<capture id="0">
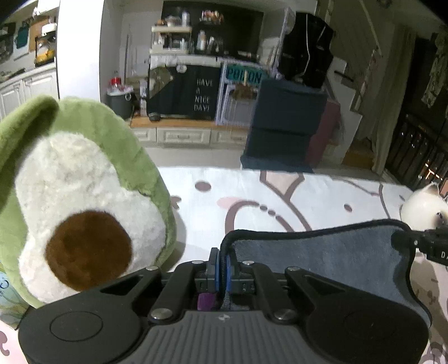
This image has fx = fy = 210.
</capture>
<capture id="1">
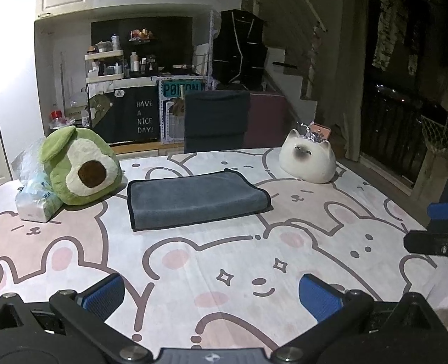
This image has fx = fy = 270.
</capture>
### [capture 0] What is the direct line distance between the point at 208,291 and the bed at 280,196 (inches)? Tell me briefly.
About 10.0 inches apart.

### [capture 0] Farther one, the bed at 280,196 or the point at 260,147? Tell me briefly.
I think the point at 260,147.

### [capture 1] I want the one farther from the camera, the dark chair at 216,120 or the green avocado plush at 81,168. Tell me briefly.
That would be the dark chair.

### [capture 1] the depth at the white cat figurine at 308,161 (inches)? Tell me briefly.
Its depth is about 27.8 inches.

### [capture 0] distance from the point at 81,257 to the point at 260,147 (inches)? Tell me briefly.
It comes to 39.3 inches.

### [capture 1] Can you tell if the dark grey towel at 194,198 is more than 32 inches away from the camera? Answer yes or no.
no

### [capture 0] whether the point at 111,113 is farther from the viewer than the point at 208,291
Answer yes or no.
yes

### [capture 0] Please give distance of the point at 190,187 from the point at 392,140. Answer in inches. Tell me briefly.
116.8 inches

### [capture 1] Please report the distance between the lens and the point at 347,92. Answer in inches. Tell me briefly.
Depth: 114.2 inches.

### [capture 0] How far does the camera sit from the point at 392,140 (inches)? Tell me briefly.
About 79.0 inches from the camera.

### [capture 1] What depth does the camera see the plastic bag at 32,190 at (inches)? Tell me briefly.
I'd estimate 18.1 inches.

